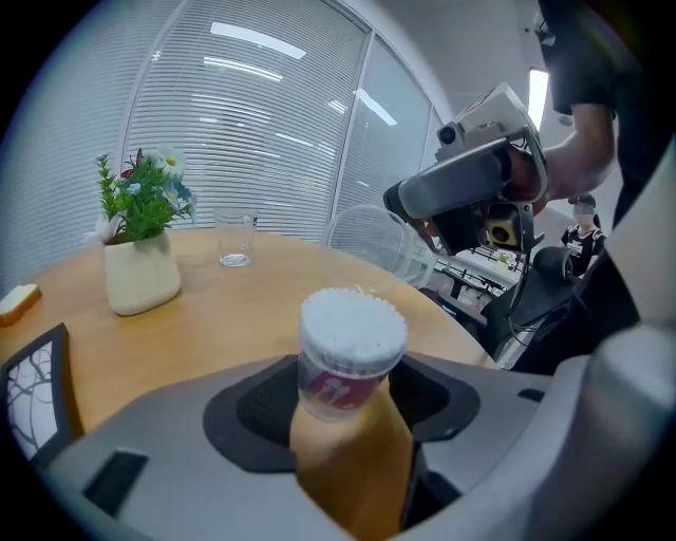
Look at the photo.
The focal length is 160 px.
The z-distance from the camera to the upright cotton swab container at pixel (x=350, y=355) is 5.5 centimetres.
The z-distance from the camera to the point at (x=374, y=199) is 119.4 centimetres.
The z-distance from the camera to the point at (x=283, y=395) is 6.4 centimetres.
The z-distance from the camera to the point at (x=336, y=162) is 84.5 centimetres.
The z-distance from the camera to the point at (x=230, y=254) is 24.9 centimetres.
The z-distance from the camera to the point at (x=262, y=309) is 17.5 centimetres.
